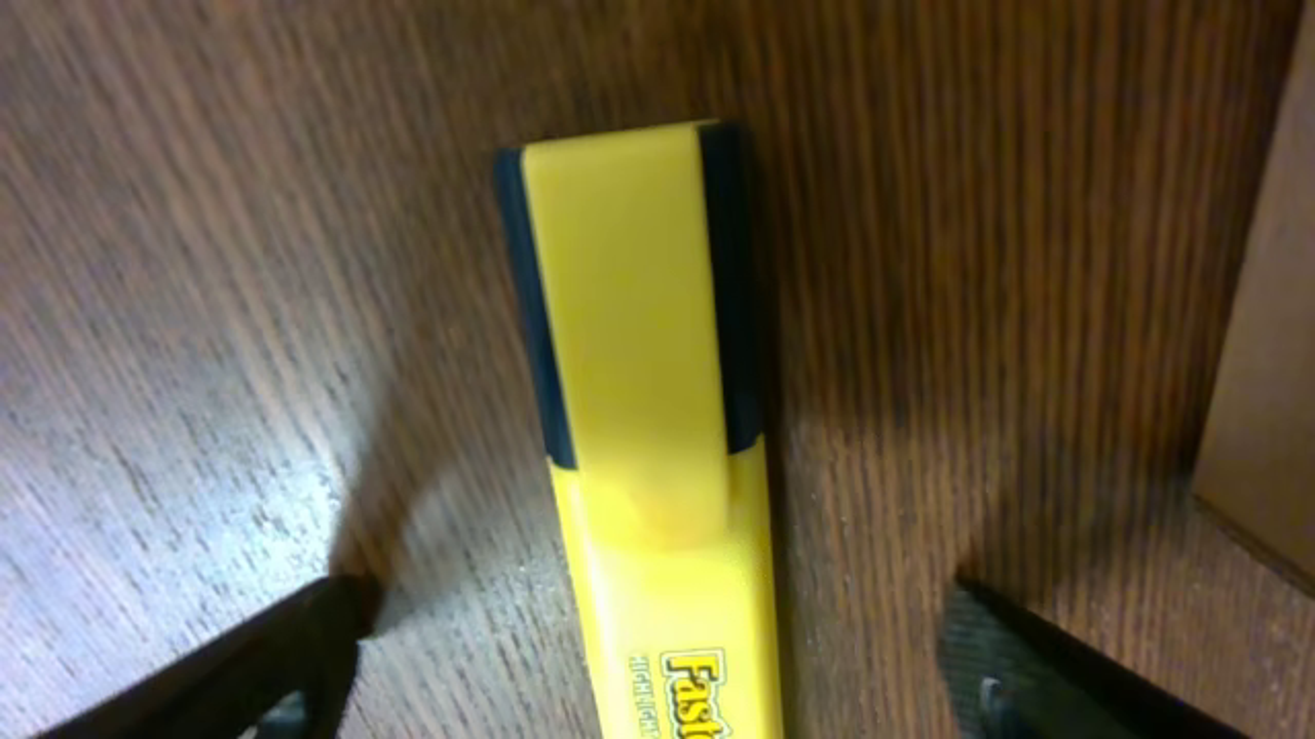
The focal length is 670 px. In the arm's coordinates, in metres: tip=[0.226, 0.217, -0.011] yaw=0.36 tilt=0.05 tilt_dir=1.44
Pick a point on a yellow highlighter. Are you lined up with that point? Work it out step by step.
Yellow highlighter: at (623, 202)
Going straight down, the gripper lands at: (650, 611)
Offset right in the picture ~ -0.003 m
Offset up in the picture ~ 0.059 m
Picture right, in the arm's axes = (cos(yaw), sin(yaw)) = (cos(0.36), sin(0.36)) = (0.936, 0.352)
Picture up, in the arm's axes = (-sin(yaw), cos(yaw)) = (-0.352, 0.936)
Move = offset right * picture right + offset up * picture up = -0.003 * (0.936, 0.352) + 0.059 * (-0.352, 0.936) = (-0.024, 0.054) m
Target = tip + move = (0.226, 0.217) + (-0.024, 0.054) = (0.202, 0.271) m
Distance to move = sqrt((-0.024)**2 + 0.054**2) = 0.059 m
Lined up (within 0.02 m)? 0.059 >= 0.02, so no
